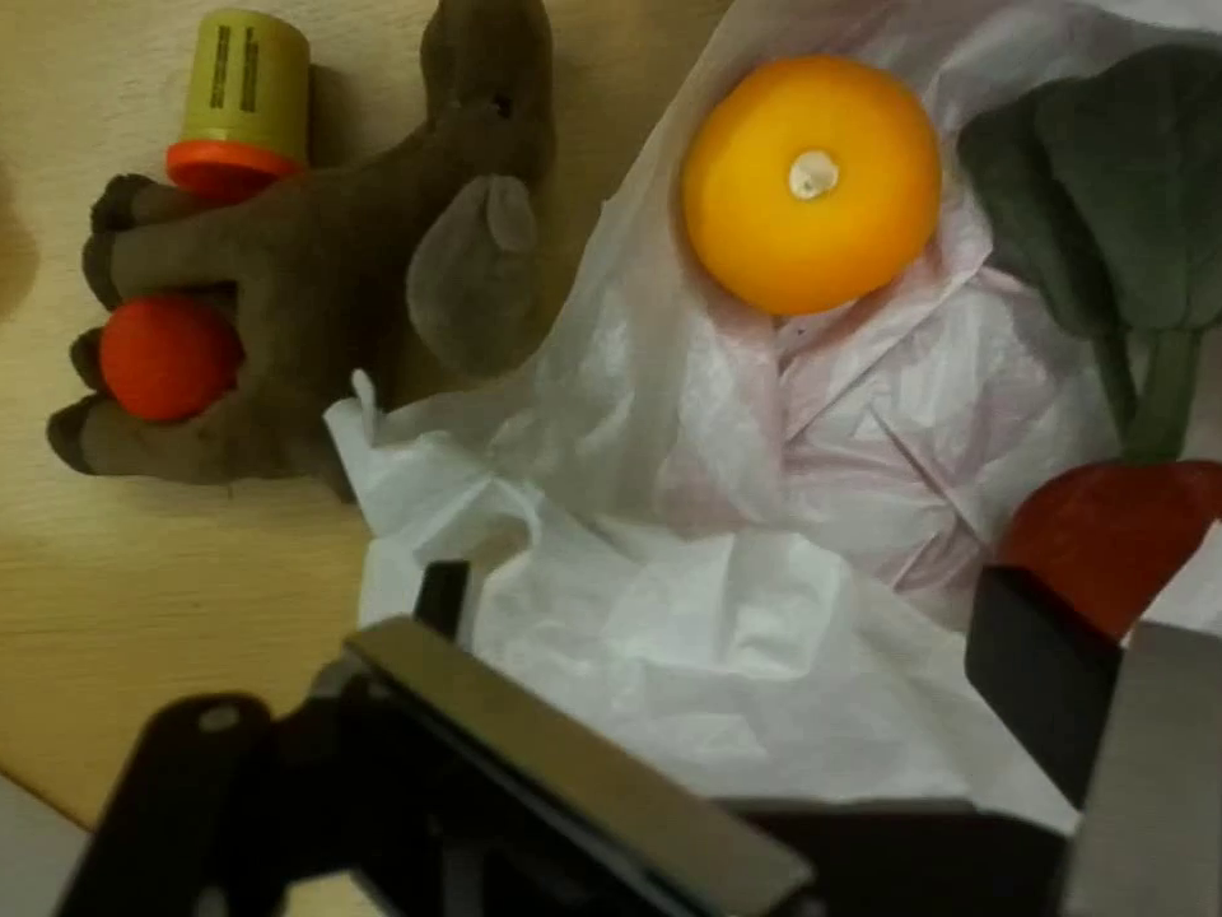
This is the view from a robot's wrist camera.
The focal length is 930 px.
<question>Suppose the picture is spun 180°: on which side of the brown plush toy at x=309, y=250 does the orange ball at x=814, y=157 land, right or left?</question>
<answer>Left.</answer>
<question>To centre the brown plush toy at x=309, y=250, which direction would be productive to pan, right or left?</question>
<answer>Left.</answer>
<question>To set a sponge in the opposite half of the image from the orange ball at x=814, y=157, should the robot put it in the left or right half?</question>
<answer>Left.</answer>
